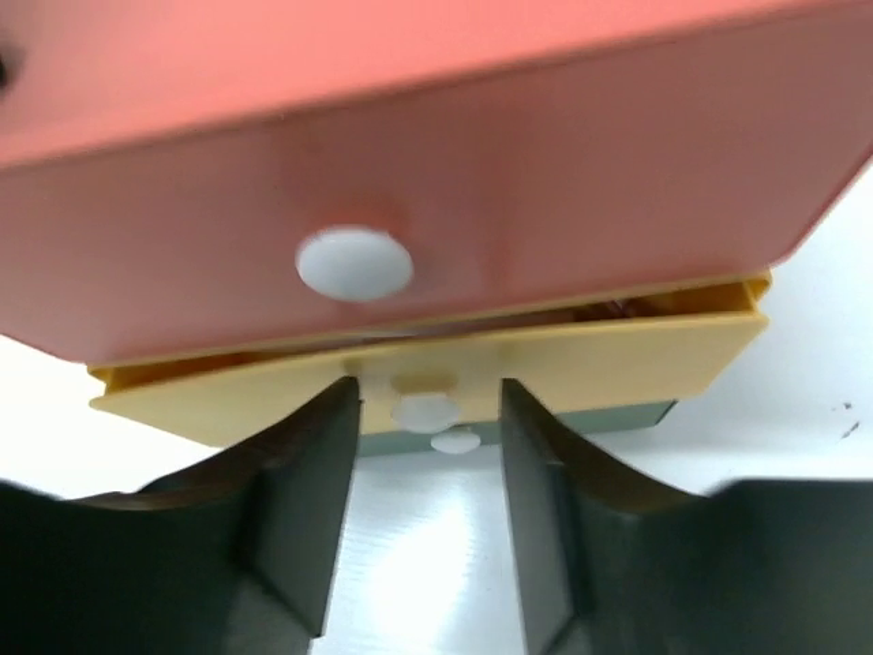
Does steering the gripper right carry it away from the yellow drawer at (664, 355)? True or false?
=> False.
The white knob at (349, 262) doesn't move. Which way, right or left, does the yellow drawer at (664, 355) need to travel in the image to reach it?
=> Left.
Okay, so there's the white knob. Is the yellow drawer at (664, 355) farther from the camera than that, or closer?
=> Farther.
